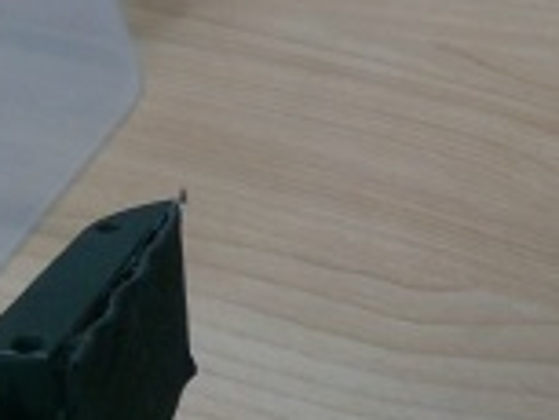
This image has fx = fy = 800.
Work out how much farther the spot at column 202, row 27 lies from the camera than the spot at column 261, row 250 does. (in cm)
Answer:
Approximately 7.5 cm.
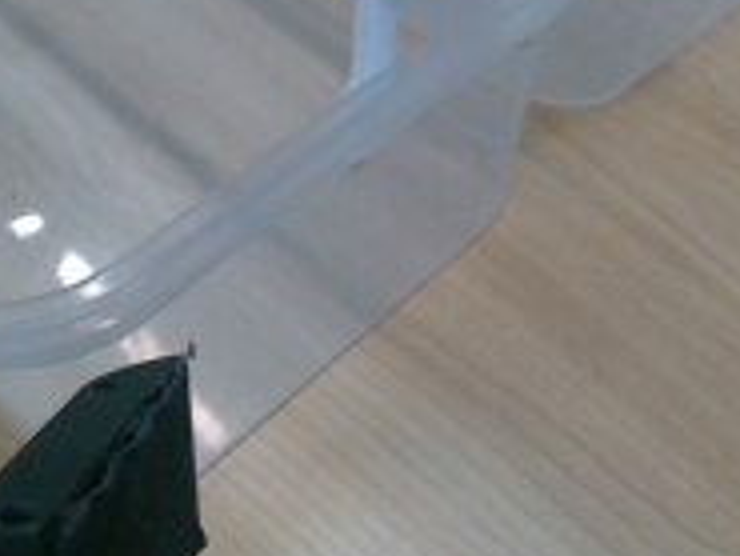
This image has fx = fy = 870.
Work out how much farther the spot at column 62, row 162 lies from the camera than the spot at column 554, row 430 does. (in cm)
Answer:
Approximately 5.3 cm.
